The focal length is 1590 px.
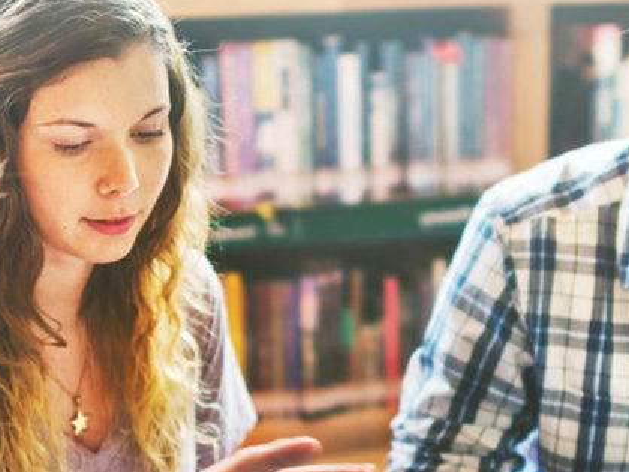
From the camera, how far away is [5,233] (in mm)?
1441

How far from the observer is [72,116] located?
140 cm

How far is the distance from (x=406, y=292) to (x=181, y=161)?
4.43 feet

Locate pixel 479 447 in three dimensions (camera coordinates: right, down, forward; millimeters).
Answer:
(168, 215, 1608)

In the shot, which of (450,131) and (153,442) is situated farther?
(450,131)

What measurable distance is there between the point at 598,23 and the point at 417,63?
0.46 m

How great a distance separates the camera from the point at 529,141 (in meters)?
2.81

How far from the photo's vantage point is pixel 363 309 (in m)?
2.88

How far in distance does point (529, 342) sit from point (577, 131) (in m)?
1.40

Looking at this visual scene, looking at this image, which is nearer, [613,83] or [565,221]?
[565,221]

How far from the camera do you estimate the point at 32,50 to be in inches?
54.5

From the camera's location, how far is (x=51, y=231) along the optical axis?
143 cm

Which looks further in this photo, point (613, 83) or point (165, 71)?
point (613, 83)

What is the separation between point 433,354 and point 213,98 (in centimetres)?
119

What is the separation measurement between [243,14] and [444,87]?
39 centimetres

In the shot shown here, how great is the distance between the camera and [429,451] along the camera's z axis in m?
1.61

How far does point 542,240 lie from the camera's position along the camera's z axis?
157 centimetres

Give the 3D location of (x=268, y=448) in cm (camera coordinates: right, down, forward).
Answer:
(-3, 16, 121)

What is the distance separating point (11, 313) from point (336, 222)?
1330 mm

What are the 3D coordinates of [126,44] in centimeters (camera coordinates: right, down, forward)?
(-16, -17, 142)

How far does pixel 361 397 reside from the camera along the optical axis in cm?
291
